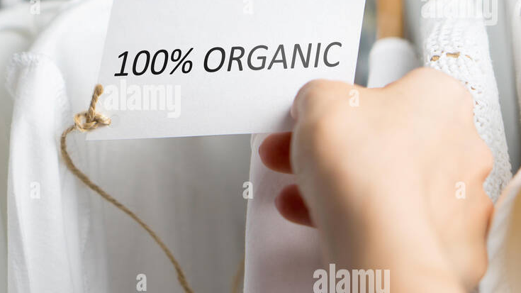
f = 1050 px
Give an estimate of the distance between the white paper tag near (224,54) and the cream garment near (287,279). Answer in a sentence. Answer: The actual distance between the white paper tag near (224,54) and the cream garment near (287,279) is close to 4.5 inches.
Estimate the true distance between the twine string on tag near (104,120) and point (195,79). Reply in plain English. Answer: Straight-line distance, the twine string on tag near (104,120) to point (195,79): 2.0 inches.
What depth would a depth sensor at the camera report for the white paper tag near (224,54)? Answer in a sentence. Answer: The depth of the white paper tag near (224,54) is 20.5 inches.
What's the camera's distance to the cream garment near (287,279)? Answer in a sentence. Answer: The distance between the lens and the cream garment near (287,279) is 20.1 inches.
